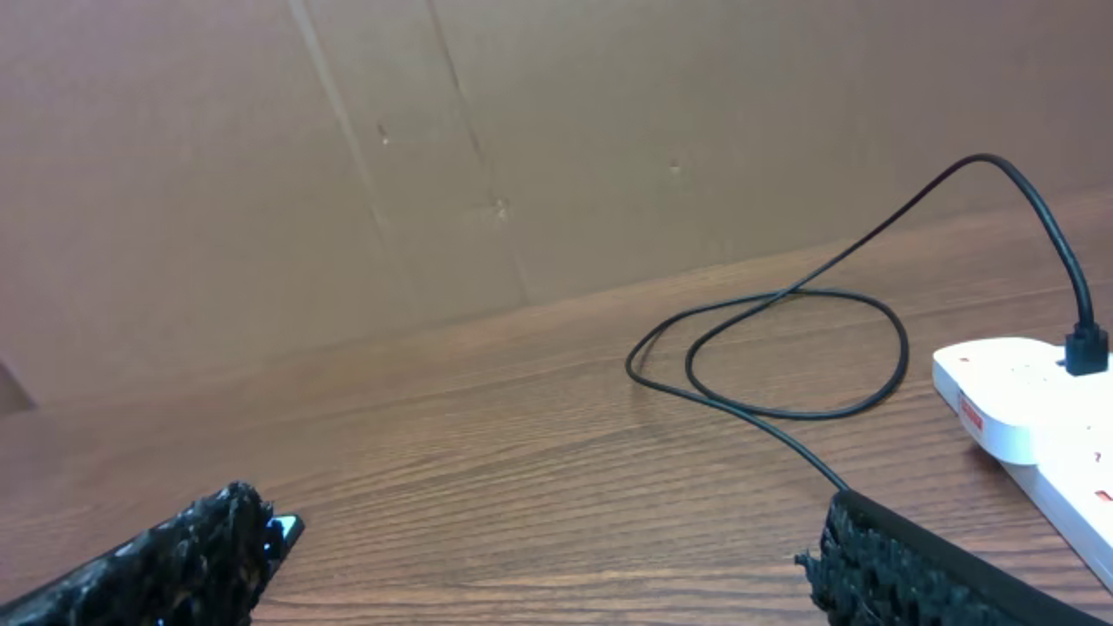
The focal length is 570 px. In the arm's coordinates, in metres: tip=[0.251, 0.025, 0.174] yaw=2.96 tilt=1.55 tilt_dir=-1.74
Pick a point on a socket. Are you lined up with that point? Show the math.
Socket: pixel (1019, 409)
Going straight down, the gripper lands: below the picture
Offset right in the picture ≈ 0.181 m
Offset up in the picture ≈ 0.141 m
Picture right, in the arm's axes = (cos(yaw), sin(yaw)) = (cos(2.96), sin(2.96)) = (-0.984, 0.181)
Picture up, in the arm's axes = (-sin(yaw), cos(yaw)) = (-0.181, -0.984)
Move = offset right × picture right + offset up × picture up = 0.181 × (-0.984, 0.181) + 0.141 × (-0.181, -0.984) = (-0.204, -0.106) m
Target = tip + move = (0.251, 0.025) + (-0.204, -0.106) = (0.047, -0.081) m
Distance to move = √((-0.204)² + (-0.106)²) = 0.230 m
Lined up (within 0.02 m)? 0.230 ≥ 0.02, so no
